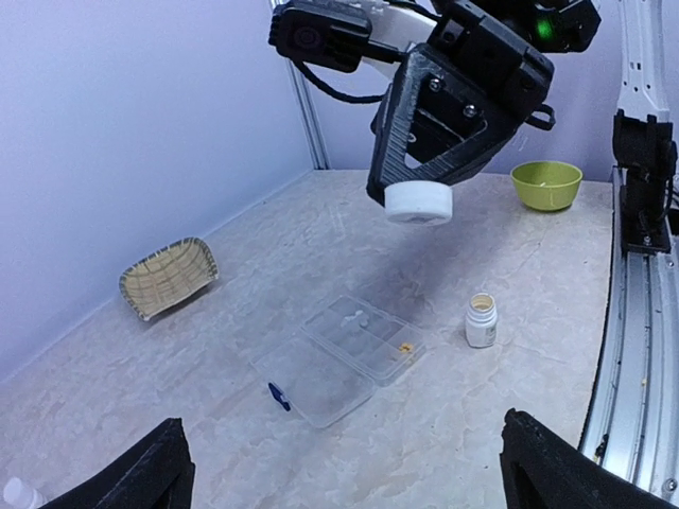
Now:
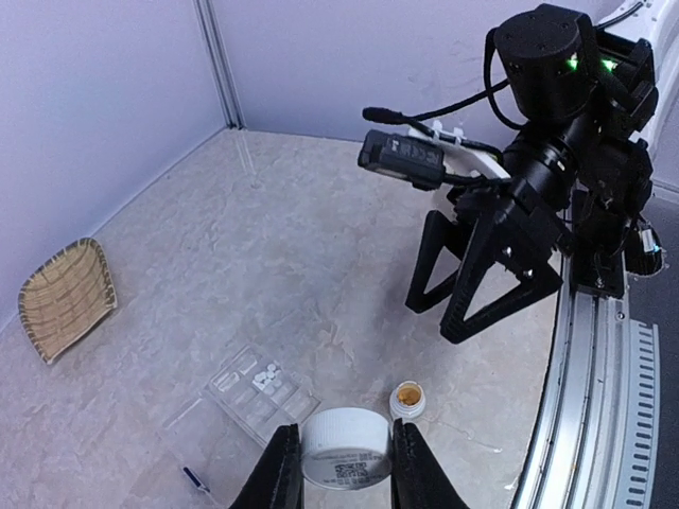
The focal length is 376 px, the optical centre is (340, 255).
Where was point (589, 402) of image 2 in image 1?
[650, 330]
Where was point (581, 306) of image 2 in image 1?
[634, 264]
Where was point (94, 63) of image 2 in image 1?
[204, 98]
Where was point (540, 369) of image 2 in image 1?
[600, 305]
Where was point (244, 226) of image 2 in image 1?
[335, 228]
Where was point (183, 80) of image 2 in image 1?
[277, 124]
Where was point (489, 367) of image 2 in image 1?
[554, 305]
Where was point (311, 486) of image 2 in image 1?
[391, 399]
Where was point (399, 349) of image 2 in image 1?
hidden
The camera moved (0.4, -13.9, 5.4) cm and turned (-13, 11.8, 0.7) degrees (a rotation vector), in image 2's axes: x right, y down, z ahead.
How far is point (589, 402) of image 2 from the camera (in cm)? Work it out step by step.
Match in image 1: (650, 330)
Lens distortion: too large to triangulate
Depth by eye ~ 27.5 cm
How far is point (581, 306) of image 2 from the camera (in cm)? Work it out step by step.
Match in image 1: (634, 264)
Lens distortion: too large to triangulate
Depth by eye ~ 35.0 cm
